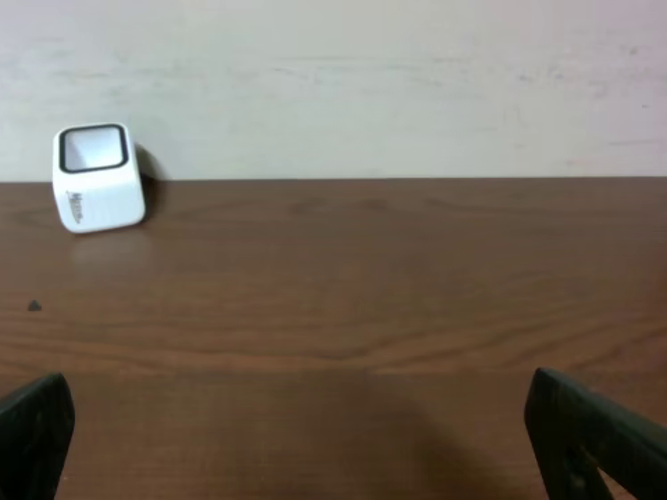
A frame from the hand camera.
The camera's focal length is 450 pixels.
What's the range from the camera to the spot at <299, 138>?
0.587 m.
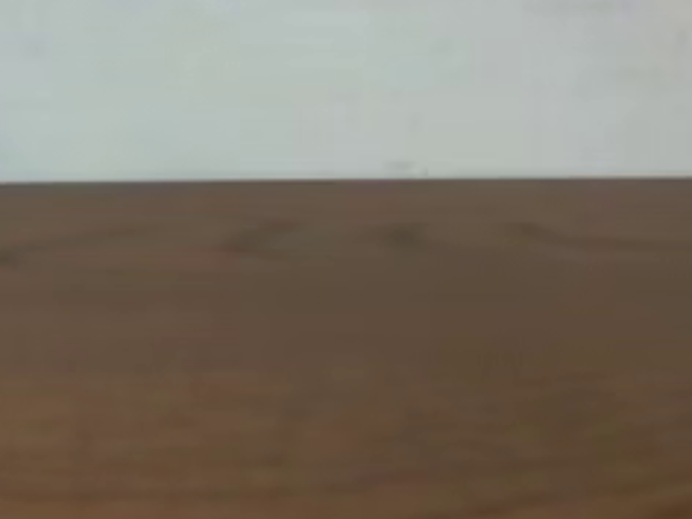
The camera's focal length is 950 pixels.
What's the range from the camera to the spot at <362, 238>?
0.545 m.
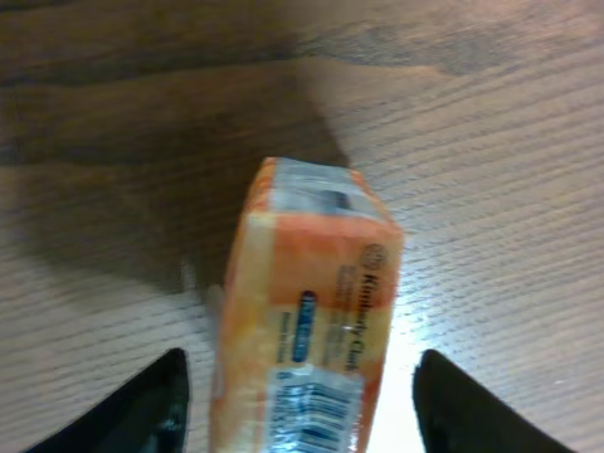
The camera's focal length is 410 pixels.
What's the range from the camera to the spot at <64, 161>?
0.098 m.
